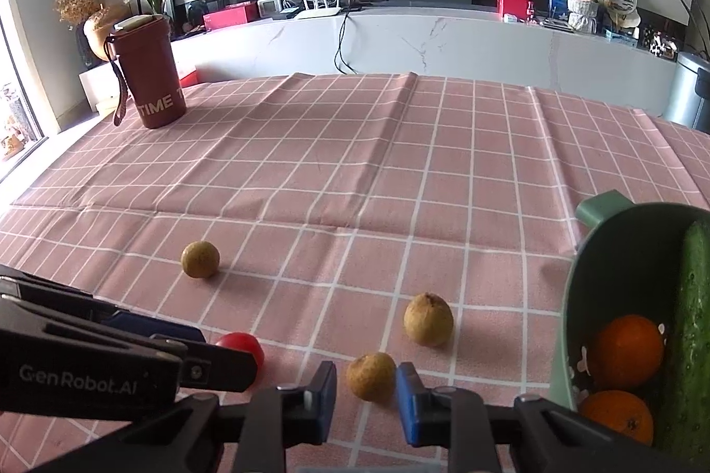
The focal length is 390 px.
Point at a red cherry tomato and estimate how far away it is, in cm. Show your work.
Pixel: (239, 337)
Edges: (225, 334), (264, 357)
Size in pixels = √((264 − 225)² + (357 − 334)²) = 45 px
True size ≈ 2.3 cm
Distance = focal length × true size / size in pixels = 390 × 2.3 / 45 = 19.9 cm
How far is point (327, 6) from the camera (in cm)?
148.2
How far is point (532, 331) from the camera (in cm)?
20.3
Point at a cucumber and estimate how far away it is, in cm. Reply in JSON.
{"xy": [694, 382], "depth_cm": 12.2}
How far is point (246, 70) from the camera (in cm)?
160.8
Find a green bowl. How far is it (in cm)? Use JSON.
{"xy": [625, 269], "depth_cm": 16.0}
